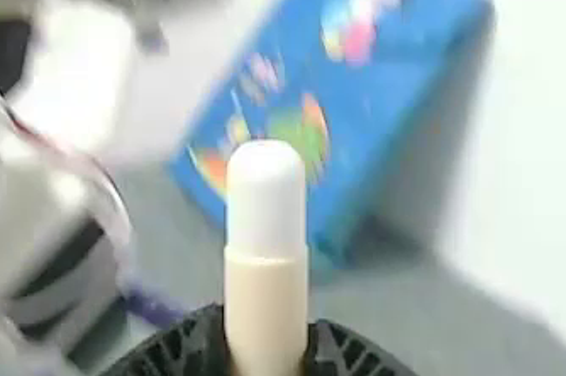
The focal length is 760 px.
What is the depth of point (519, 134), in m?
0.57
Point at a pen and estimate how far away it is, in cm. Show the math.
Pixel: (266, 273)
Edges: (231, 367), (301, 367)
Span in pixels = 301 - 231 = 70 px
True span ~ 1.2 cm
Distance = focal length * true span / span in pixels = 760 * 1.2 / 70 = 13.0 cm
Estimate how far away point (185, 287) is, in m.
0.57
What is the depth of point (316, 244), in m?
0.58
